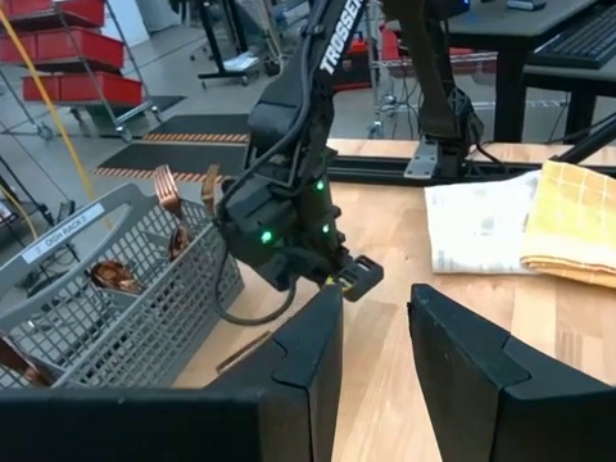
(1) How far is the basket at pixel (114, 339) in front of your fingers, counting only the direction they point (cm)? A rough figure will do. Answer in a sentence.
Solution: Counting only the direction the gripper points, the basket at pixel (114, 339) is ahead of the jaw tips by 27cm.
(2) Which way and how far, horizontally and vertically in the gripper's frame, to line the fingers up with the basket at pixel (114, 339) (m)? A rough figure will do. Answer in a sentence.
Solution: Aligning the claw with the basket at pixel (114, 339) in the end effector's frame takes 0.24m left and 0.19m down.
